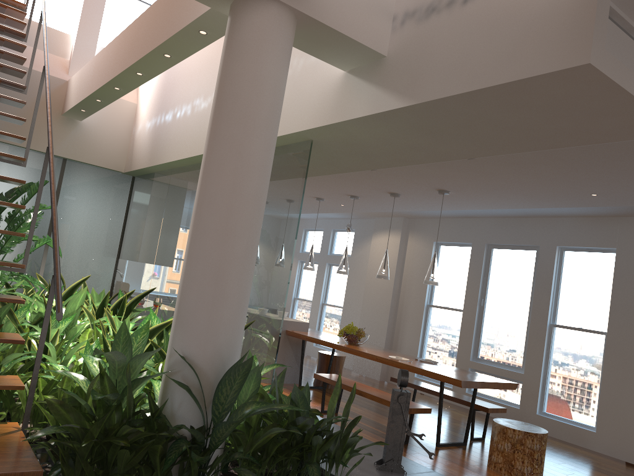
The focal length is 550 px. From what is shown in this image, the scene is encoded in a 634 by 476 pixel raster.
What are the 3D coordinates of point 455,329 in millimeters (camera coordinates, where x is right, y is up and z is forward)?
(2059, -1353, 8135)

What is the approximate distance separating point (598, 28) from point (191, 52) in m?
2.50

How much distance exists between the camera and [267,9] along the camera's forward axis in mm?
2508

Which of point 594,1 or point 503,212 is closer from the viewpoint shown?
point 594,1

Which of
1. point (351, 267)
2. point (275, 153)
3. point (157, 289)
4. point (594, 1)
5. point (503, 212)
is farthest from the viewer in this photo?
point (351, 267)

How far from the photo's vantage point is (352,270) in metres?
10.1

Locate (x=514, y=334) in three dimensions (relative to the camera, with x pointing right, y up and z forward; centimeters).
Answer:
(265, -130, 736)

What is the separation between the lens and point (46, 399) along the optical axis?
2.14 m

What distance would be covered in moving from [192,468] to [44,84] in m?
5.03

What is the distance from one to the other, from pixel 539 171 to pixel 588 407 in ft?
11.4

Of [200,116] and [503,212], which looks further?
[503,212]

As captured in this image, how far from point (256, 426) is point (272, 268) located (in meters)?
1.22

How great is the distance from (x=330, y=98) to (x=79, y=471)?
2.30 metres

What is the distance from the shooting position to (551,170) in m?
4.36

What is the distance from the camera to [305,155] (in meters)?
3.63

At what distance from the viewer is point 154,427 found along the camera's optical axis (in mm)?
2253

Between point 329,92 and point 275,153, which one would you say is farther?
point 275,153

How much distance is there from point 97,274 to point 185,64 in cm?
261

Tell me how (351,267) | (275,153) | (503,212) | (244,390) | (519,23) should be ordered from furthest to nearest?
(351,267) → (503,212) → (275,153) → (244,390) → (519,23)

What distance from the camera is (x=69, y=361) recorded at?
10.9 feet

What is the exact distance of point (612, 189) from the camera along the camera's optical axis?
15.2 ft

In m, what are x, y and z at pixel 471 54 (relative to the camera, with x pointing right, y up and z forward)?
(0.69, 0.82, 2.44)

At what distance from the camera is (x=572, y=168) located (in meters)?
4.22
